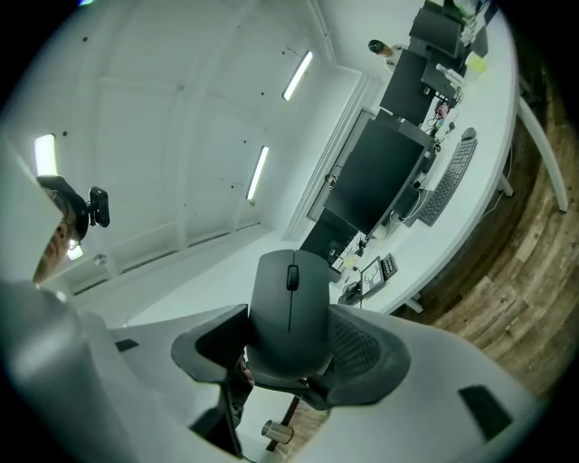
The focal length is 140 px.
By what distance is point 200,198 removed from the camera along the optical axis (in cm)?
249.9

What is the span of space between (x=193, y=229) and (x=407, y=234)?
3539 mm

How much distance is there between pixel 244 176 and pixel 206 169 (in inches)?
40.08

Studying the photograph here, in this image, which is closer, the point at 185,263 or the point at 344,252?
the point at 344,252

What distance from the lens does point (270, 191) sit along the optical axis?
4.070 meters

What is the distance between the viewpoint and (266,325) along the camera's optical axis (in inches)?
3.60

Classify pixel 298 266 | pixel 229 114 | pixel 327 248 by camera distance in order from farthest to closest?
pixel 229 114
pixel 327 248
pixel 298 266

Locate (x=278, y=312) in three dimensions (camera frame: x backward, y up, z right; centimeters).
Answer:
(-9.4, -5.9, -0.8)

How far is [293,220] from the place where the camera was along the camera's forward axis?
3.943m

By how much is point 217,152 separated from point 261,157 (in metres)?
0.857

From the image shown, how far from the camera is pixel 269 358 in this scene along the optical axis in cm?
8.1

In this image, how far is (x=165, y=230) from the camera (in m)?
2.112

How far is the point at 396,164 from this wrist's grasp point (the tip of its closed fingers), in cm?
74.8

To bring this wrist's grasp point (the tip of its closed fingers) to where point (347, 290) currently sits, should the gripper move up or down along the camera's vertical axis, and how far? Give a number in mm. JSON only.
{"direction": "down", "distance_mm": 269}

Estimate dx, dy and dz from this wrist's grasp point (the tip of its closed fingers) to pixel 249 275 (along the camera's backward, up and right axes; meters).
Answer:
(-2.536, -0.781, -0.804)

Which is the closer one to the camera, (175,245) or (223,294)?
(223,294)

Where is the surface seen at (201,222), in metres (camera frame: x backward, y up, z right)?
(-2.846, 0.286, -2.044)

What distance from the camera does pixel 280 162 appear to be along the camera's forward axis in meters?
3.662

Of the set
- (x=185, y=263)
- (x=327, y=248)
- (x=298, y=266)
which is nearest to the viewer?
(x=298, y=266)

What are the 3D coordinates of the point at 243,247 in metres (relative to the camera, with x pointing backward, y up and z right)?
(-3.309, -0.328, -1.138)

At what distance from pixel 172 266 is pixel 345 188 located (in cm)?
310.2

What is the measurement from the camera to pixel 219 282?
2.285 m

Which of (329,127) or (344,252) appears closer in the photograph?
(344,252)

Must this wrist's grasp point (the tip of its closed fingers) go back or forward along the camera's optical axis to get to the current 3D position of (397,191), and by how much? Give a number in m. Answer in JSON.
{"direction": "forward", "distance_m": 0.425}

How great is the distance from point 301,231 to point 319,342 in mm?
4076

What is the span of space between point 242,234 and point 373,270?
3.594 meters

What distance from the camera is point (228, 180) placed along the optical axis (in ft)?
9.295
